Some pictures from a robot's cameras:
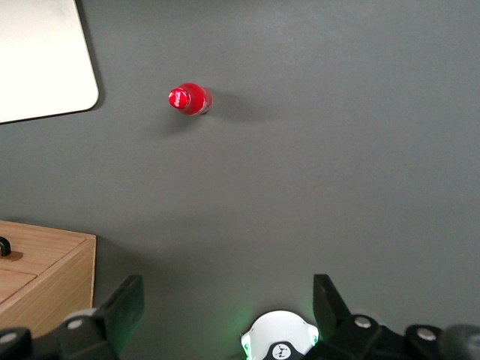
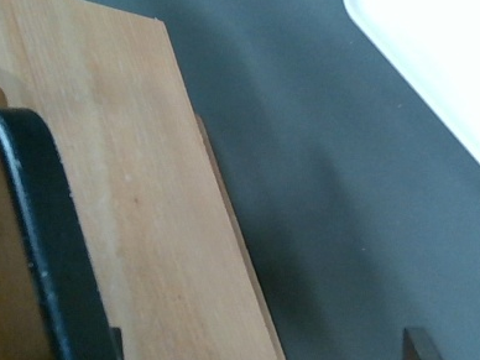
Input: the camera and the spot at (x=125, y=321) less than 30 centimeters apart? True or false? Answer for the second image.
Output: True.
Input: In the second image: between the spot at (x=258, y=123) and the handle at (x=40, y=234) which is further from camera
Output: The spot at (x=258, y=123).
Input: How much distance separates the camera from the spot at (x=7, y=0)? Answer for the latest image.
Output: 20.4 centimeters.
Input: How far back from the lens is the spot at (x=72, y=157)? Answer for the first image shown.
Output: 60.7 centimeters.
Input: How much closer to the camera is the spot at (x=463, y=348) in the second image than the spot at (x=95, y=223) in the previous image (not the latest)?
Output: 32.0 centimeters.
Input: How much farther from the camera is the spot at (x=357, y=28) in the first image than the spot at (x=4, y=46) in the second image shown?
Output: 36.8 centimeters.
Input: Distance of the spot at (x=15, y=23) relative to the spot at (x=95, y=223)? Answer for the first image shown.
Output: 42.0 centimeters.
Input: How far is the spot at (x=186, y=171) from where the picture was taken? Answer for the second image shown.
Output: 23.7 centimeters.
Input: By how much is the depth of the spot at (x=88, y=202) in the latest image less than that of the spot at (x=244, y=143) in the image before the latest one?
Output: 41.4 centimeters.
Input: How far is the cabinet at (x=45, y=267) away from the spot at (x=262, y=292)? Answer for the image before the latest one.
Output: 45.0 centimeters.
